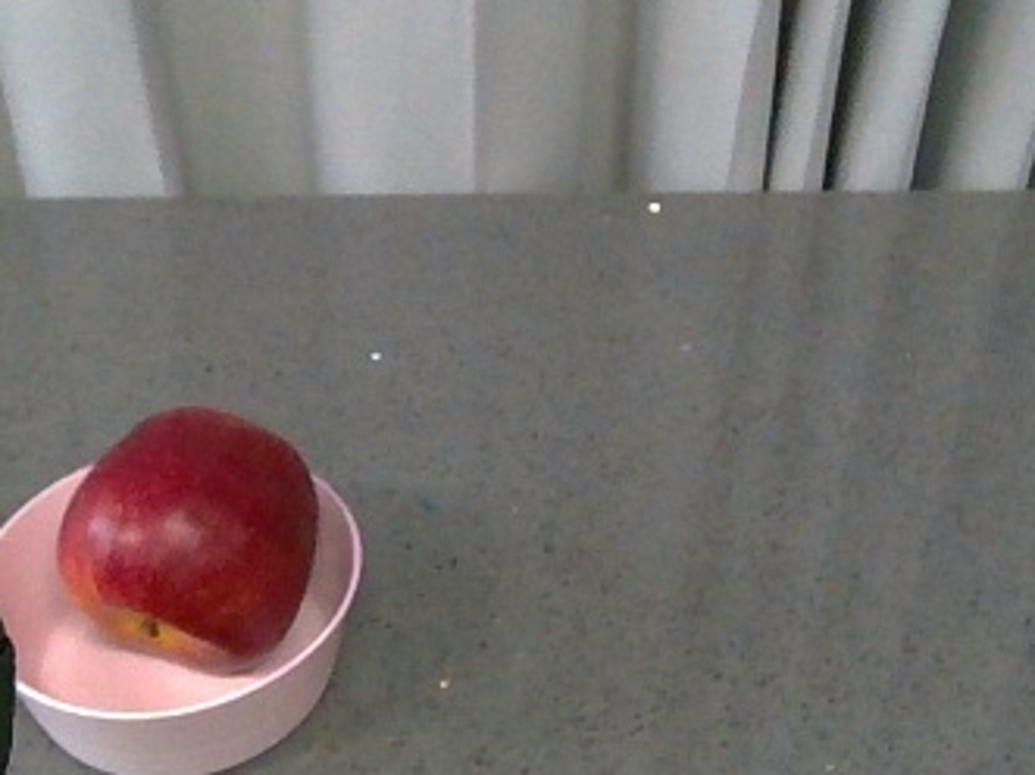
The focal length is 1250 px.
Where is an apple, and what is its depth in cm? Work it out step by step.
Position in the image: (186, 539)
Endpoints: (72, 497), (312, 569)
Size in pixels = sqrt((312 - 72)^2 + (569 - 497)^2) = 251 px
Physical size: about 7.7 cm
Depth = focal length * physical size / size in pixels = 1250 * 7.7 / 251 = 38.3 cm
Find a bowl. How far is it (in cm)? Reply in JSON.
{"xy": [101, 726], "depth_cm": 34.8}
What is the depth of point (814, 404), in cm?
54.5
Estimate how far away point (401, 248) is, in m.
0.689
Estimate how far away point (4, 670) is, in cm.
9.9
